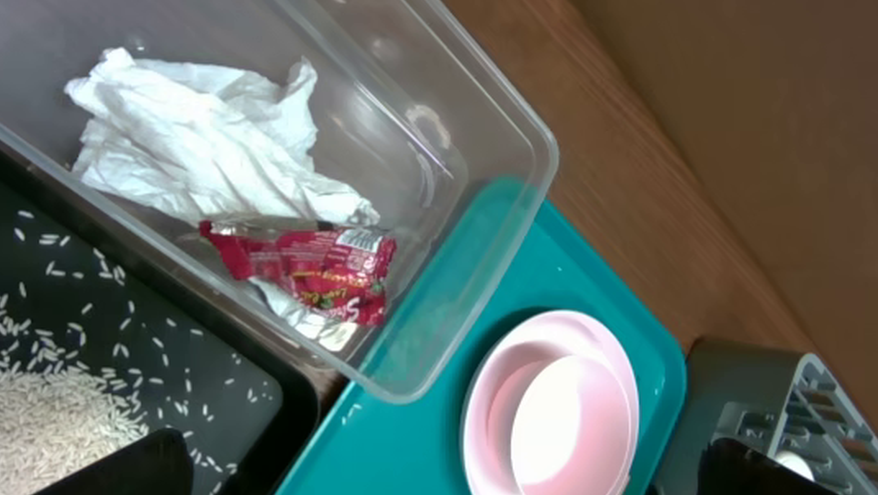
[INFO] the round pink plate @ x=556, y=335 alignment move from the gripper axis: right: 9 centimetres, down: 17 centimetres
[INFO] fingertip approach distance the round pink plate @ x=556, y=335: 30 centimetres
